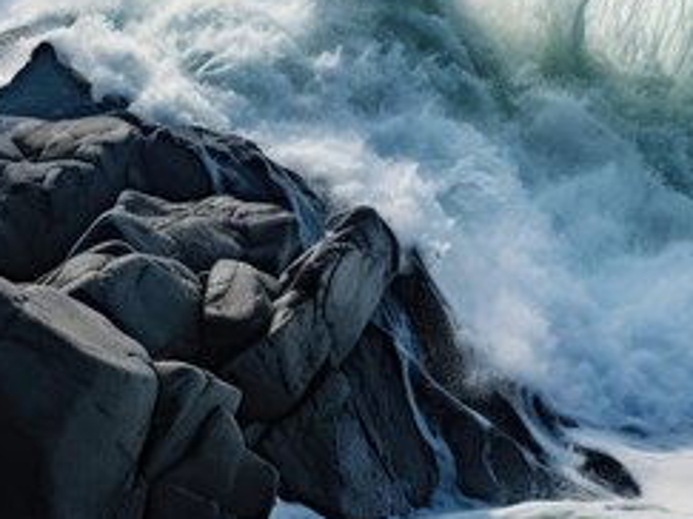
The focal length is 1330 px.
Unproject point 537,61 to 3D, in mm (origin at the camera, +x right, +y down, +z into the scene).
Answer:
(2625, -2735, 18114)

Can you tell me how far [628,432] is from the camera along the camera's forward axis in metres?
11.8

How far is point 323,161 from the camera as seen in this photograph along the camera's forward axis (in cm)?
1429

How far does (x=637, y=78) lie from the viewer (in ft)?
60.8

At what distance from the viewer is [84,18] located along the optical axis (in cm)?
1887

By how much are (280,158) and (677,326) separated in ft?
14.9

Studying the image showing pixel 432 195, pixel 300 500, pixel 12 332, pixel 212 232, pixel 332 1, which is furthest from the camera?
pixel 332 1

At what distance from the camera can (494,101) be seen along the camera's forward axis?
17.2 meters

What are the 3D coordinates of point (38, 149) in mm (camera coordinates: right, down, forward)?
(-2640, -960, 11904)

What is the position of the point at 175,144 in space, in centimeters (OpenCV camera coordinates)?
(-148, -102, 1187)

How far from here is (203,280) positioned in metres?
9.35

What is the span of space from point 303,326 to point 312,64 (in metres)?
8.28

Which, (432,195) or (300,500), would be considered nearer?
(300,500)

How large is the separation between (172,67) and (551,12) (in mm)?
5300

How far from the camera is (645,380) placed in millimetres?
12605

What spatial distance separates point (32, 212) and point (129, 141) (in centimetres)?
182

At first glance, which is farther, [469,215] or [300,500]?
[469,215]

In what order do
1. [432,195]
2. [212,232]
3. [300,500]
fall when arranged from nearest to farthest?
[300,500], [212,232], [432,195]

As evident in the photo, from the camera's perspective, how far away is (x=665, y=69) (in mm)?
18855

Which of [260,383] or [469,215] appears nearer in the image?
[260,383]

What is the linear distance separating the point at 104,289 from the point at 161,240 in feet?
4.53

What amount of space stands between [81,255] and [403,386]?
2447 millimetres

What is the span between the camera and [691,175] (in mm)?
17386
